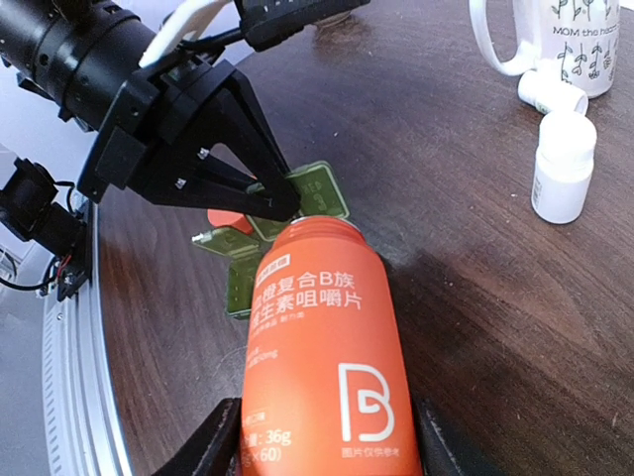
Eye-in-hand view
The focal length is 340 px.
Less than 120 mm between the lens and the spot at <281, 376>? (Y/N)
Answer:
Y
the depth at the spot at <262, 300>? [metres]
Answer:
0.10 m
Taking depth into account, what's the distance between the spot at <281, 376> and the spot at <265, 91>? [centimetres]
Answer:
40 cm
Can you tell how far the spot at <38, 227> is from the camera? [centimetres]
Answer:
33 cm
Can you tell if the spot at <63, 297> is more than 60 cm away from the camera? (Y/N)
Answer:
N
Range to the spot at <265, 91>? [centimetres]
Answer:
40 cm
